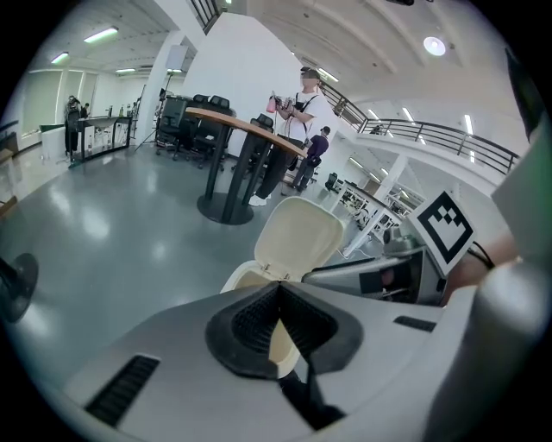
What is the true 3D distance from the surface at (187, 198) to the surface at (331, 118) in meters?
3.59 meters
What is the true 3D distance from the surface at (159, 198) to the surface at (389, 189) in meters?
4.63 meters
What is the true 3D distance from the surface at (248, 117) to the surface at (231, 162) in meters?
1.05 meters
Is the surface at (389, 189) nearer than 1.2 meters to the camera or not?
no
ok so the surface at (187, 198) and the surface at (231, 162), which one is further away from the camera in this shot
the surface at (231, 162)
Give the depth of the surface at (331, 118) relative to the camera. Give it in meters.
2.62 meters
